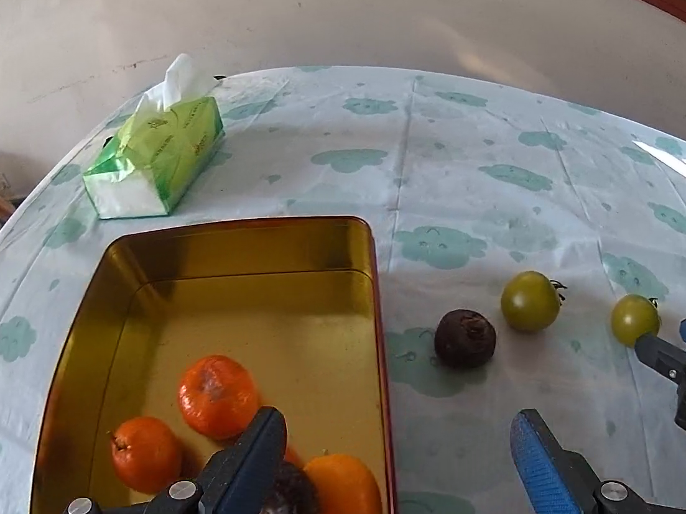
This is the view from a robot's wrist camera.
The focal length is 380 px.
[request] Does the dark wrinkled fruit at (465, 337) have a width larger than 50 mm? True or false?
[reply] False
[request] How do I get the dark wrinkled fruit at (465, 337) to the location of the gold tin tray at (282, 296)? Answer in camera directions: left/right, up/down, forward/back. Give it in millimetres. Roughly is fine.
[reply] Left: 110 mm / up: 24 mm / forward: 31 mm
